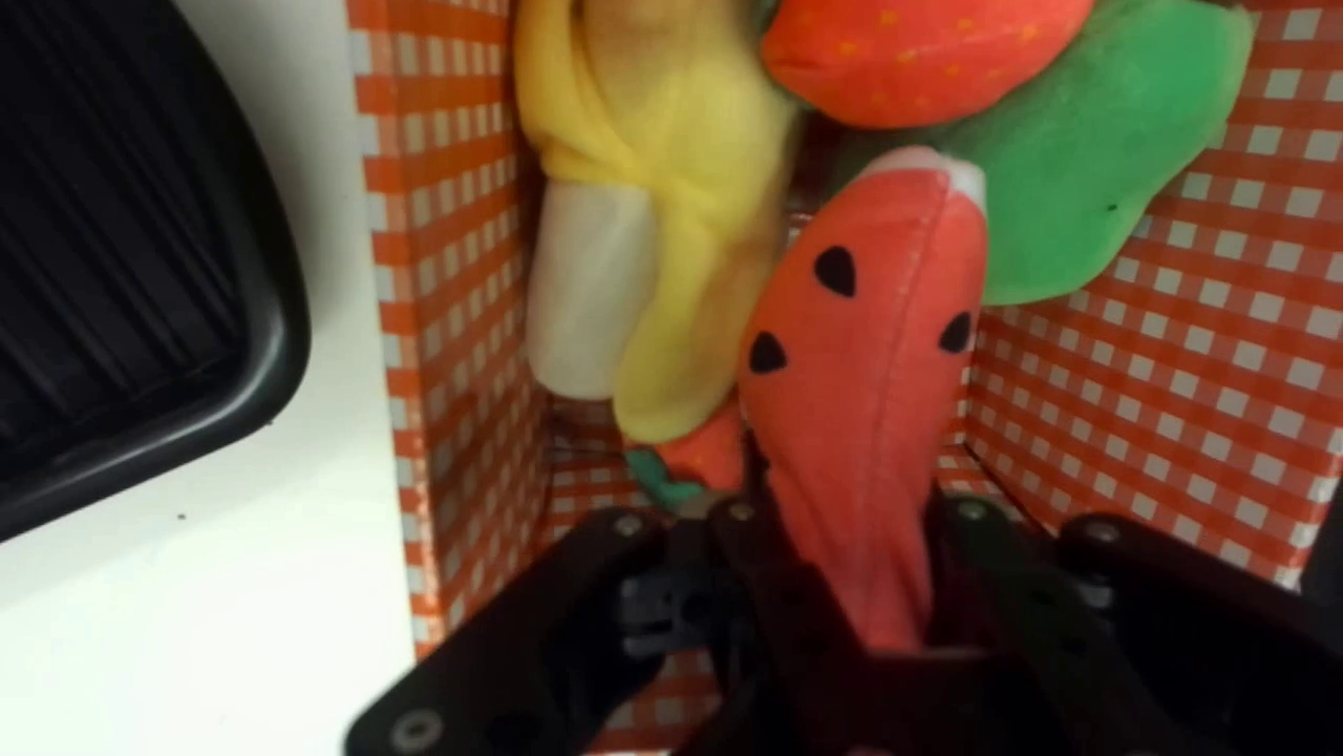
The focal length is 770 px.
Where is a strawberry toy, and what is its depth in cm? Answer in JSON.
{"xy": [922, 53], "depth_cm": 12.2}
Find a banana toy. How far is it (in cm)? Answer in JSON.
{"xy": [693, 211], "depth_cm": 14.6}
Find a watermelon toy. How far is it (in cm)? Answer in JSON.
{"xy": [872, 336], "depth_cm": 13.2}
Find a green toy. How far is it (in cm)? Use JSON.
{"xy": [1112, 158], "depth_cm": 14.7}
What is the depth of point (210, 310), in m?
0.202
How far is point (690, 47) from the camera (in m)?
0.137
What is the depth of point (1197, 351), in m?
0.169
